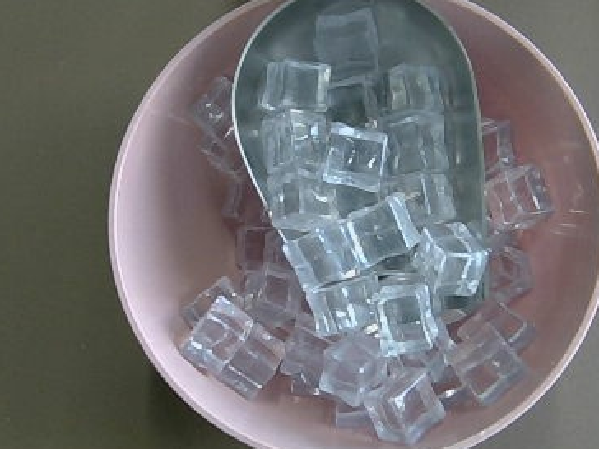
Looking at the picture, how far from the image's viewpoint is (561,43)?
16.32 inches

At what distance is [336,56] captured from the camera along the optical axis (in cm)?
32.4

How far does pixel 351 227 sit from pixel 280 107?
0.060m

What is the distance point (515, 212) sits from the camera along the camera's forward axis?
34.5 centimetres

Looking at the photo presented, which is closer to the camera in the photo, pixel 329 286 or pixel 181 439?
pixel 329 286

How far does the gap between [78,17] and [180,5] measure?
0.058 m

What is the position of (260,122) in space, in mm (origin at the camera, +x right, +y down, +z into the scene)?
(-16, -43, 323)

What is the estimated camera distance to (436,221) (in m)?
0.311

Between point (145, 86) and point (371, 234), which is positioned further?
point (145, 86)

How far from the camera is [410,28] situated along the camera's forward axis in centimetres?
31.0

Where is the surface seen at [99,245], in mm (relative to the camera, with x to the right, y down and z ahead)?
(-107, 12, 409)

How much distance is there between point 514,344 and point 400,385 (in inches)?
2.09

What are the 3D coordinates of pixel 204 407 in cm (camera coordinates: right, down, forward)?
(-3.7, 7.1, 29.3)

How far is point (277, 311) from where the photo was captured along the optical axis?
0.333m

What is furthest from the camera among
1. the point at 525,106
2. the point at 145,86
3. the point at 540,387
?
the point at 145,86

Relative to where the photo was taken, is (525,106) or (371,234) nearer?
(371,234)

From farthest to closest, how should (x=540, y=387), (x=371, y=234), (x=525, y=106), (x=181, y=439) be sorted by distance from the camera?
(x=181, y=439), (x=525, y=106), (x=371, y=234), (x=540, y=387)

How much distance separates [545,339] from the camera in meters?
0.313

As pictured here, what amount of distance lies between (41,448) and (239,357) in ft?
0.449

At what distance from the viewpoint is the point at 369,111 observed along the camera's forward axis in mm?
326

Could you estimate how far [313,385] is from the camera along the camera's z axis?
1.083 ft

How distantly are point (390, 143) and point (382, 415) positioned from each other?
112mm
